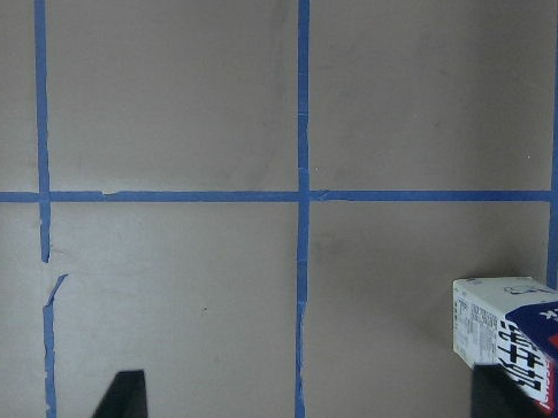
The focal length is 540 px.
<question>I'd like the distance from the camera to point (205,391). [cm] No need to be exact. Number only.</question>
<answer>53</answer>
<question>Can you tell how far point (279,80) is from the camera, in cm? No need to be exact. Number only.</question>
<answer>49</answer>
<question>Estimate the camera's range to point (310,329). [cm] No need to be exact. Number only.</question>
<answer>52</answer>
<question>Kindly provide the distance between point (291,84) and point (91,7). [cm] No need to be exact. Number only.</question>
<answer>19</answer>
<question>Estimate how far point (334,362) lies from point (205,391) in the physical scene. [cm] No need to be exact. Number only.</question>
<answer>13</answer>
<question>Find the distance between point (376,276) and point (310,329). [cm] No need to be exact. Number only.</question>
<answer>8</answer>
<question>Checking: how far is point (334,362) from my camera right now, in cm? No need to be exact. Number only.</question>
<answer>52</answer>
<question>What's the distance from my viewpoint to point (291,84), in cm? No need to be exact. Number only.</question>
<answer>49</answer>
